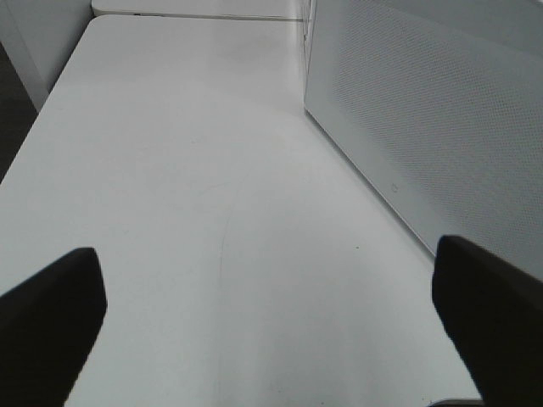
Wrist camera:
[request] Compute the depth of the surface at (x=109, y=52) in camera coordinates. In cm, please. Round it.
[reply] 61
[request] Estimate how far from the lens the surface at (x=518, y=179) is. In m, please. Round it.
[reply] 0.29
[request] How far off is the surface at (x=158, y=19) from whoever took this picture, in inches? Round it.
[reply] 27
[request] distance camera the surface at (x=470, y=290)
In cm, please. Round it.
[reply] 11
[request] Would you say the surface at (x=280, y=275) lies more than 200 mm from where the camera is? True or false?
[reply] True
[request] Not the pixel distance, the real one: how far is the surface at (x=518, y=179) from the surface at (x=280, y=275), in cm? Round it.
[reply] 21
